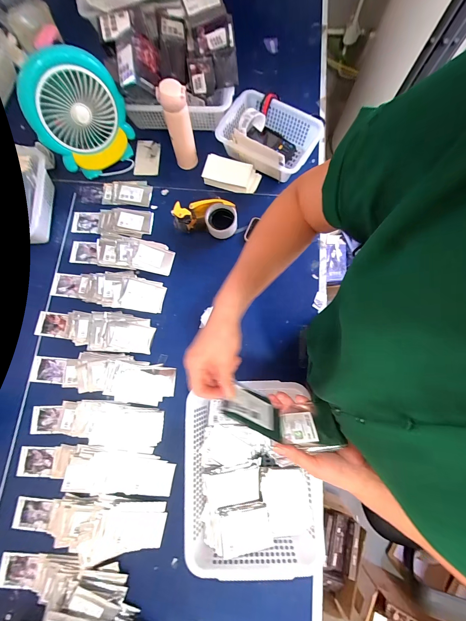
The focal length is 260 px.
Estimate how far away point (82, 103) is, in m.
0.640
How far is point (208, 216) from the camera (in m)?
0.680
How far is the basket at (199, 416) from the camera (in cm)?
57.2
